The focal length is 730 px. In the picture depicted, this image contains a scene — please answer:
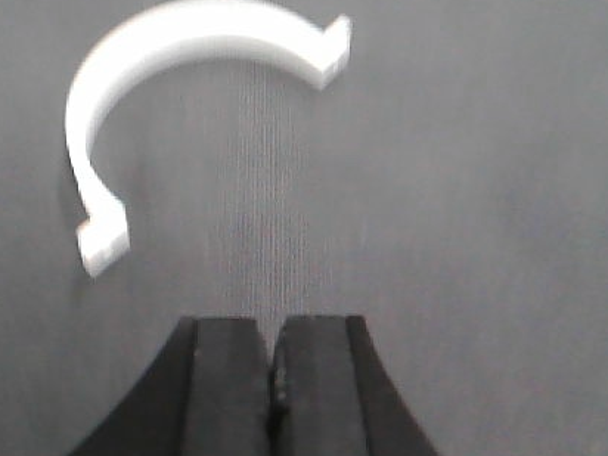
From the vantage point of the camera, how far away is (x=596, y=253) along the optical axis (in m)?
0.397

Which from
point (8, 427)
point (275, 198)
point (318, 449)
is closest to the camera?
point (318, 449)

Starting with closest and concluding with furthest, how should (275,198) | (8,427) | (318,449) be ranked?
1. (318,449)
2. (8,427)
3. (275,198)

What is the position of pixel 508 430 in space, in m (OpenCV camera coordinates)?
(0.092, 0.091, 0.349)

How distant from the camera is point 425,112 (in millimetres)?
420

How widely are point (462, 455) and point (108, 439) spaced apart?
0.281m

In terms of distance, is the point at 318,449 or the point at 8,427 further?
the point at 8,427

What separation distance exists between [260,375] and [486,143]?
1.123 ft

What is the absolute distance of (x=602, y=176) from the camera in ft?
1.373

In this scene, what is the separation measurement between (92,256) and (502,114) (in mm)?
243

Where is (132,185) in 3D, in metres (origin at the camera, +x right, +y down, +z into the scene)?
(-0.089, -0.022, 0.374)

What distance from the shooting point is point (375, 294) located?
0.368 metres

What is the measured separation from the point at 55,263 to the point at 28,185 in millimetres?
46

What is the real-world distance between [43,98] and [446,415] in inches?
10.28

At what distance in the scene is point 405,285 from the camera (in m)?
0.373

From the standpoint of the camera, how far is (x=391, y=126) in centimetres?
41.3

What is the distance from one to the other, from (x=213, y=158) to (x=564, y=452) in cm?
21.7

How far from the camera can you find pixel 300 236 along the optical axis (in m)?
0.375

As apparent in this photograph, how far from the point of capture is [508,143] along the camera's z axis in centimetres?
41.9

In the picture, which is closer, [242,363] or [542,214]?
[242,363]

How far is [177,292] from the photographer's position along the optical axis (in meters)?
0.353

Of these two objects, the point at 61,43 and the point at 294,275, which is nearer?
the point at 294,275

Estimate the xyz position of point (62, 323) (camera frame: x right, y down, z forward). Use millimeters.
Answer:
(-112, 44, 339)
